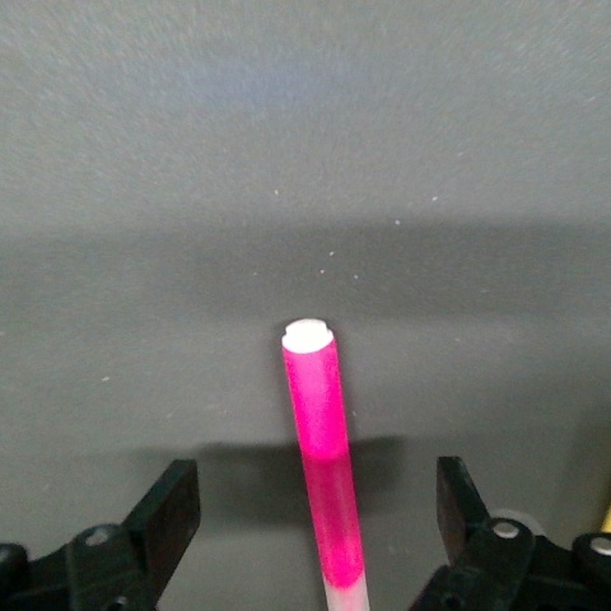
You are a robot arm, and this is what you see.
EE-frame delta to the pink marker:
0.2 cm to the right / 2.0 cm up / 0.7 cm back
